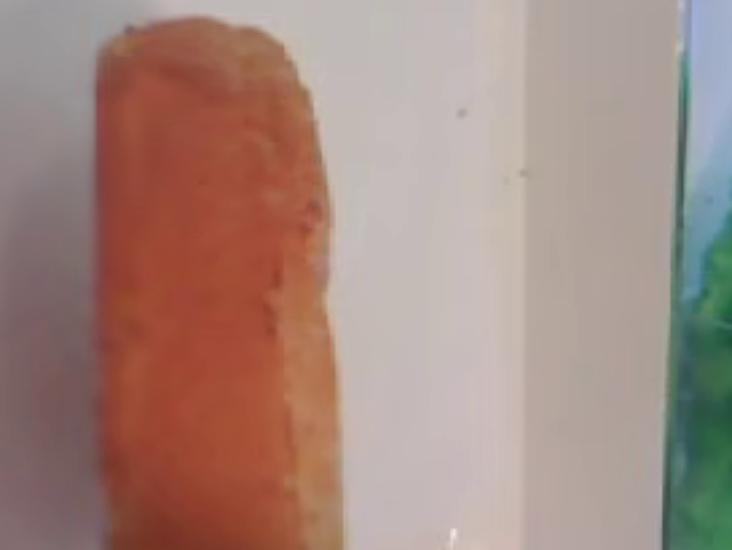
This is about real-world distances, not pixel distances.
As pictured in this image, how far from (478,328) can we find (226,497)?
144 millimetres

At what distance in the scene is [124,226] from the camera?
94 millimetres

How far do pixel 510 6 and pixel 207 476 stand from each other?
14.4cm

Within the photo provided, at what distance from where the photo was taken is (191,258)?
0.300 feet

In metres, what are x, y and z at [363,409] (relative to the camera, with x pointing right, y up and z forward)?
(0.000, -0.022, 0.215)

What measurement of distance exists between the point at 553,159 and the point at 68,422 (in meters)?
0.093

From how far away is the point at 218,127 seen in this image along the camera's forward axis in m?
0.097

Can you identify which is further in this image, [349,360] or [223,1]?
[349,360]

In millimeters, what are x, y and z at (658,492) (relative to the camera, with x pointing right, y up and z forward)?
(50, -37, 232)

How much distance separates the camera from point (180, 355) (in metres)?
0.089

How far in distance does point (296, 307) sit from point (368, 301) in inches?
4.71

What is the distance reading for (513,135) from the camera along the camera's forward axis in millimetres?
223

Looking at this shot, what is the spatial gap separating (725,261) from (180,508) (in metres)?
0.186

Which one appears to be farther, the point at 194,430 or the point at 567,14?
the point at 567,14

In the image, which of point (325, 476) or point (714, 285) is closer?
point (325, 476)

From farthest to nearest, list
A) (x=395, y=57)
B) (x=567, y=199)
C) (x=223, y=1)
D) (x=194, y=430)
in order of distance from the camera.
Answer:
1. (x=567, y=199)
2. (x=395, y=57)
3. (x=223, y=1)
4. (x=194, y=430)

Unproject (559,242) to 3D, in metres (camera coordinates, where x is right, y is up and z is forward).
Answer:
(0.032, 0.005, 0.228)

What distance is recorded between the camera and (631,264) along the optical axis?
224 mm

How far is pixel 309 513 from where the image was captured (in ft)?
0.291

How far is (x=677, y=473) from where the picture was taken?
0.839 ft

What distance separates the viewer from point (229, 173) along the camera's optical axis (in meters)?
0.095

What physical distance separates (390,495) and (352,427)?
0.017 m

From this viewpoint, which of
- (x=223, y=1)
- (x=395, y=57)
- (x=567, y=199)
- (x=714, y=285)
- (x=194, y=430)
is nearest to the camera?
(x=194, y=430)
